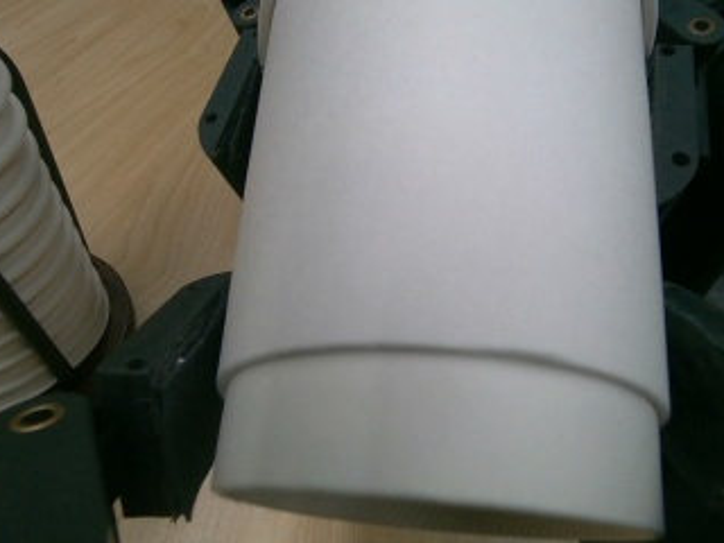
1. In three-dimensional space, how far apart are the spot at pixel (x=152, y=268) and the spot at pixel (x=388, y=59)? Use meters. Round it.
0.24
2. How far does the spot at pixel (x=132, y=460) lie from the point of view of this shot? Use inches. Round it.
3
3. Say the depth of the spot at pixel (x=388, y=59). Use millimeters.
68
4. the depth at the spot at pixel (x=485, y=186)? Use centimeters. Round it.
6
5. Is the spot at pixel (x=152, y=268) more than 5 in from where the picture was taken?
yes
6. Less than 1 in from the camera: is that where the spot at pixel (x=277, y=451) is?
no
